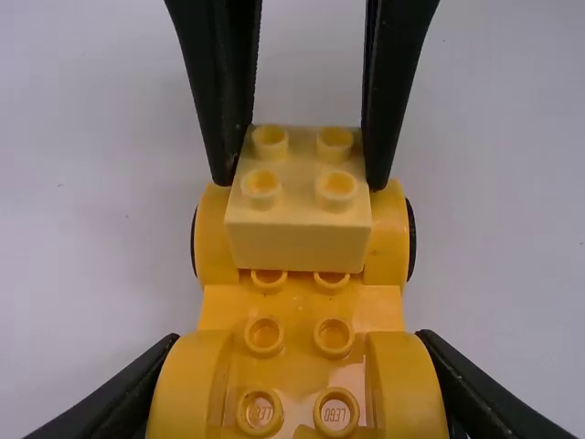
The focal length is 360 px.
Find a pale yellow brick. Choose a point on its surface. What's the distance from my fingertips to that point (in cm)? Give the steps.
Where the fingertips would meet: at (302, 352), depth ≈ 9.5 cm
Pale yellow brick: at (298, 230), depth ≈ 7.8 cm
Ahead = object depth - fingertip depth = 7.8 - 9.5 = -1.7 cm
Right of the fingertips ≈ -0.1 cm
Down from the fingertips ≈ -3.3 cm
Distance = sqrt(ahead^2 + right^2 + down^2) = sqrt((-1.7)^2 + (-0.1)^2 + (-3.3)^2) = 3.7 cm
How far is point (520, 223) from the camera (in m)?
0.126
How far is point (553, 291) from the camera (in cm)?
11.1
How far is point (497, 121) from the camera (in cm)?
15.8
